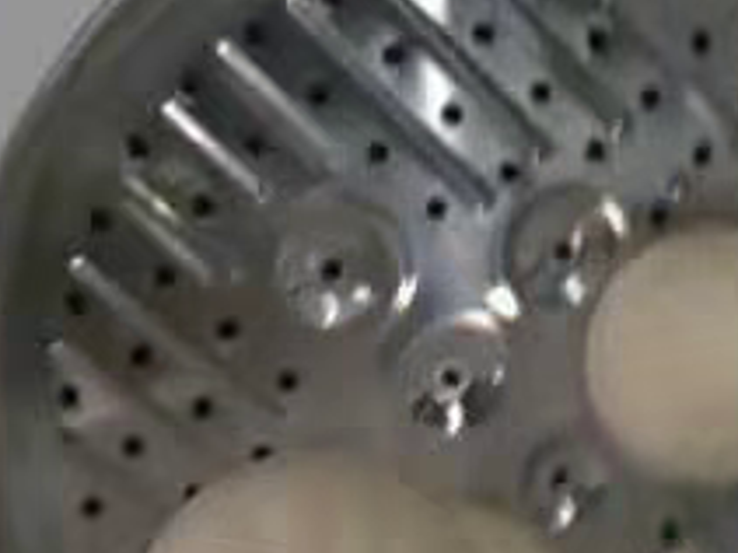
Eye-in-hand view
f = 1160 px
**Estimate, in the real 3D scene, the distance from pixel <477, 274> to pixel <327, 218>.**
about 0.050 m

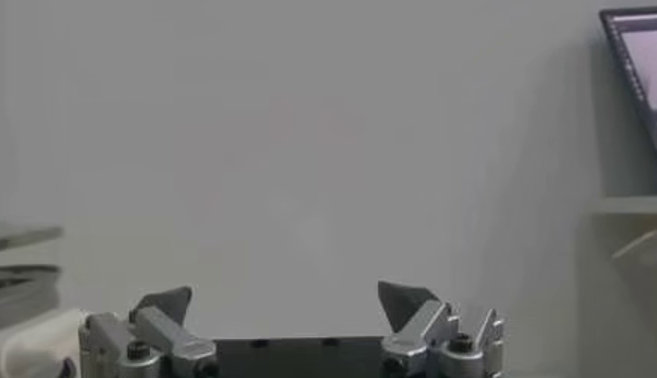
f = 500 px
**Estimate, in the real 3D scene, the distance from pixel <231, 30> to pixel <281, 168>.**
about 0.178 m

